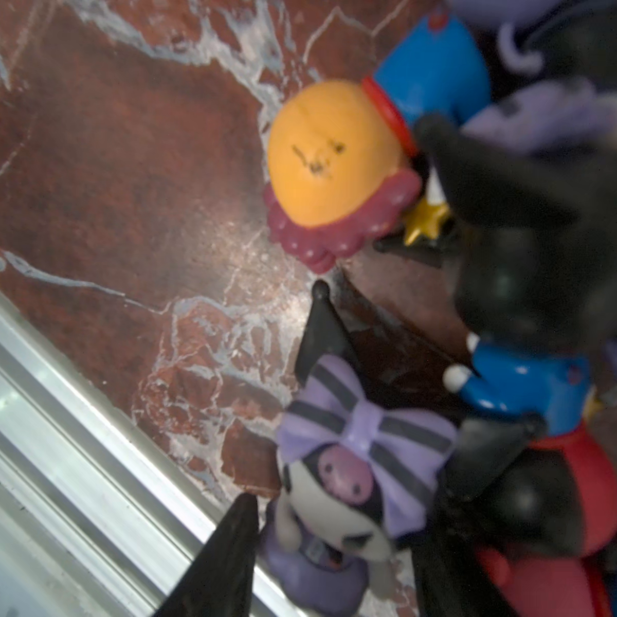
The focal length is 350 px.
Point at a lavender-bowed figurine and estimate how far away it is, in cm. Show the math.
Pixel: (361, 455)
Opposite edges: (276, 435), (427, 510)
Apparent size = √((427 − 276)² + (510 − 435)²) = 169 px
Physical size ≈ 3.0 cm
Depth = focal length × physical size / apparent size = 350 × 3.0 / 169 = 6.2 cm
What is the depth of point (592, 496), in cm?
6.4
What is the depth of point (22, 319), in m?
0.116
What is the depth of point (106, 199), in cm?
10.0
